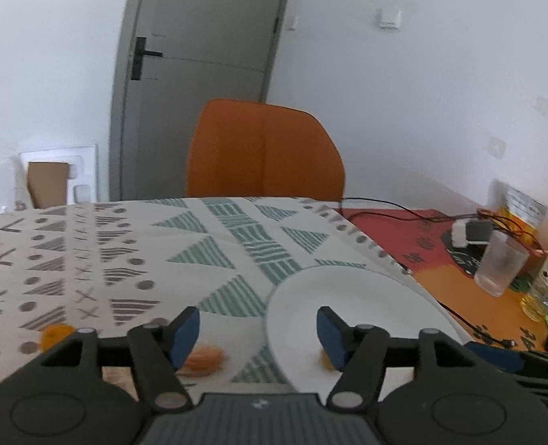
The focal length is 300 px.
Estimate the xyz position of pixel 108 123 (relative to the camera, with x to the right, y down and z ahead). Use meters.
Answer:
(-0.867, -0.543, 1.354)

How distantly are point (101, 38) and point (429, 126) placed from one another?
5.003 feet

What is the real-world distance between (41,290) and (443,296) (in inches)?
20.99

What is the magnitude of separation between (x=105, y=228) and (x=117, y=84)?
4.262 feet

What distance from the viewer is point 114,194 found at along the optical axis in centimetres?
154.0

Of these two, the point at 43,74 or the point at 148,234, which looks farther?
the point at 43,74

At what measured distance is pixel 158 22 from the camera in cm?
122.1

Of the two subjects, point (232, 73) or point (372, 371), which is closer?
point (372, 371)

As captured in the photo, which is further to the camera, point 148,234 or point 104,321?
point 148,234

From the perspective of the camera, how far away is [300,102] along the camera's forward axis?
4.805 ft

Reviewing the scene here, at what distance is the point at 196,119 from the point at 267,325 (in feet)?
5.19

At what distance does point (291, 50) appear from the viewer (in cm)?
148.6

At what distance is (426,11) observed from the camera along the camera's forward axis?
765 mm

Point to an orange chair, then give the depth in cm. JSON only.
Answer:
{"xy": [262, 150], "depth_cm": 82.8}

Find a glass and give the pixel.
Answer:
(502, 261)

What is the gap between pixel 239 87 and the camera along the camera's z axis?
1.63 m

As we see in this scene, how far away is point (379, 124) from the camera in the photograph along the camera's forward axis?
1053 mm

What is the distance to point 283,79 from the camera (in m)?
1.57

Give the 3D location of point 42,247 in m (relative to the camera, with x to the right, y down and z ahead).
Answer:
(-0.289, 0.026, 0.293)
